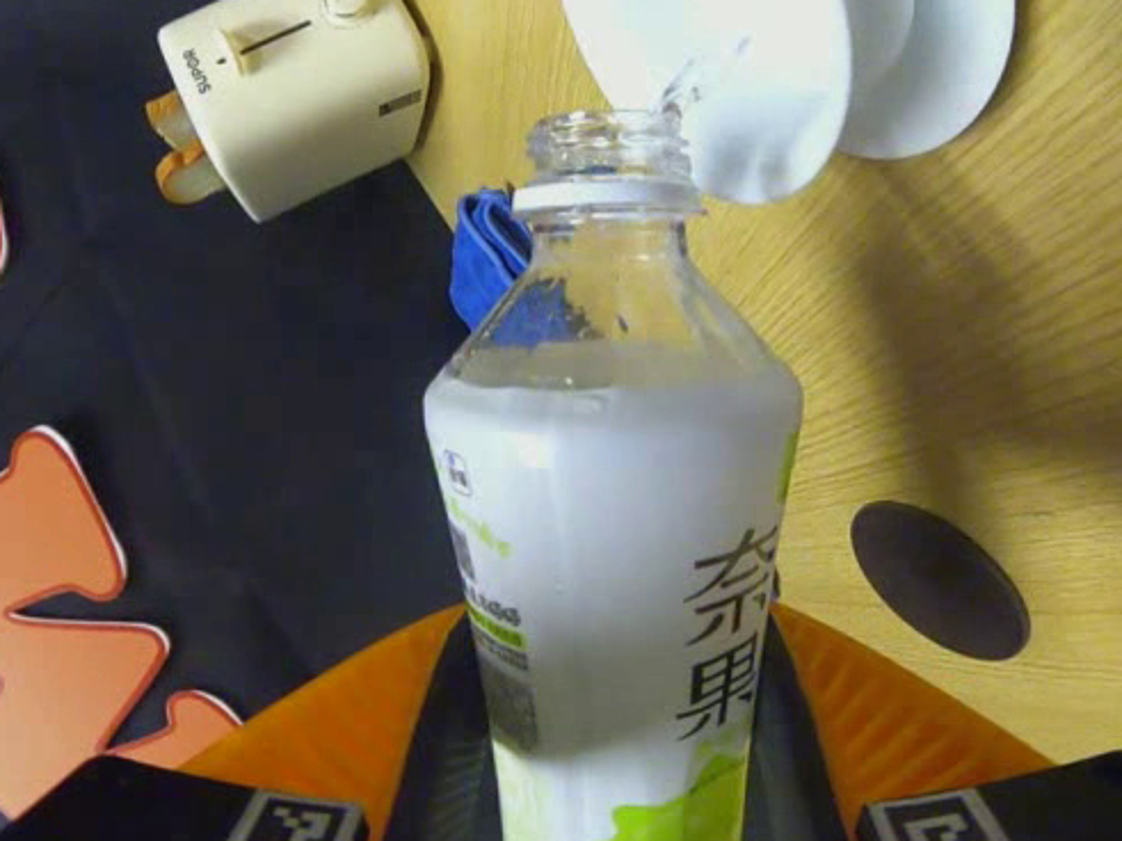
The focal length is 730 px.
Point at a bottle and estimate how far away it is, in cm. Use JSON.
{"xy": [615, 403], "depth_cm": 9.3}
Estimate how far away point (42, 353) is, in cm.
52.8
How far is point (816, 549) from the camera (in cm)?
39.8
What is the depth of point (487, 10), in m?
0.374
